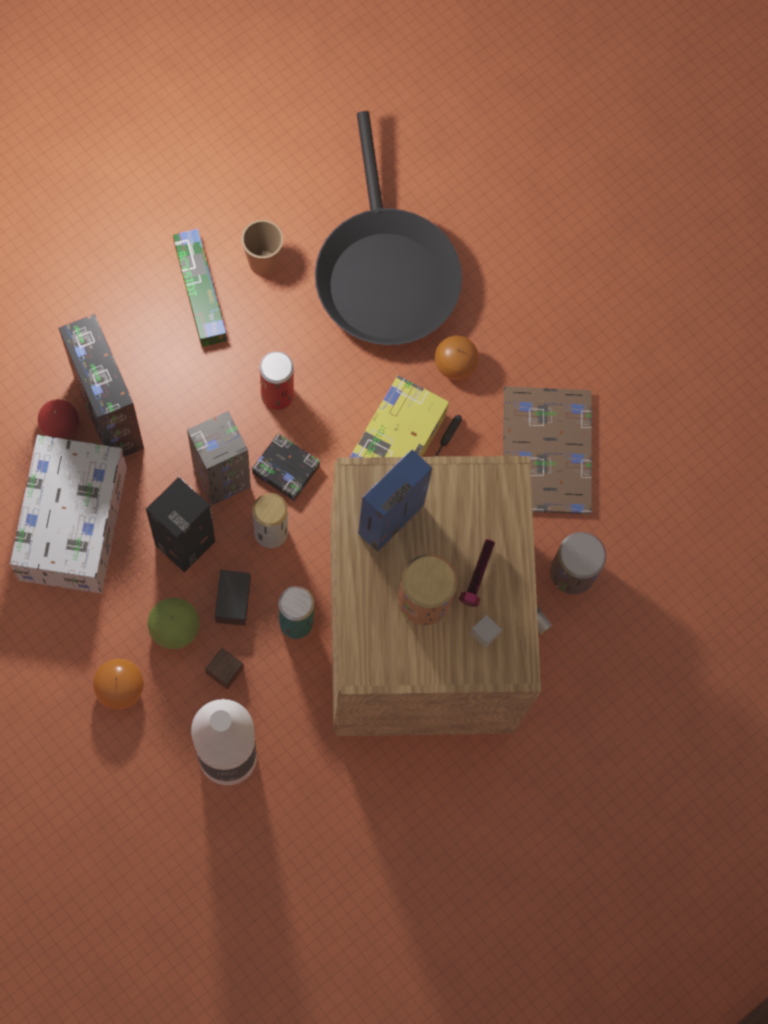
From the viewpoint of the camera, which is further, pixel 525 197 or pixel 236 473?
pixel 525 197

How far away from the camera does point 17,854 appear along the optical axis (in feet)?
9.459

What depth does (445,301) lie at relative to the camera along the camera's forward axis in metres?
3.147

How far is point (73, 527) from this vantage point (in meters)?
2.925

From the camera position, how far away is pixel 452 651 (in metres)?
2.651

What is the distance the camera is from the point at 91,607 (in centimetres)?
299.4

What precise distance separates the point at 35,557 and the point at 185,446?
31.8 centimetres

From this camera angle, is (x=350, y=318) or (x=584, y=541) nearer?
(x=584, y=541)

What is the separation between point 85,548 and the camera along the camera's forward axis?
2917 mm

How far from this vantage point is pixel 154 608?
2.940 meters

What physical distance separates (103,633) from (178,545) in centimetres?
22.7

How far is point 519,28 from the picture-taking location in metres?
3.313

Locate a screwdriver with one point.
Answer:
(450, 432)

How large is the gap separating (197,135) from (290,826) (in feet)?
3.819

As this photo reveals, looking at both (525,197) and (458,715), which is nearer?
(458,715)

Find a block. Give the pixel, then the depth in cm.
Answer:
[485,631], 263.0 cm

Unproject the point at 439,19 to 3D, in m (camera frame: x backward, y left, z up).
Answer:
(-3.310, -0.095, 0.847)

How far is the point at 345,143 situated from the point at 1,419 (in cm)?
74.0

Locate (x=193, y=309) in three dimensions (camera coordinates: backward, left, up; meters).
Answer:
(-3.101, 0.307, 0.326)
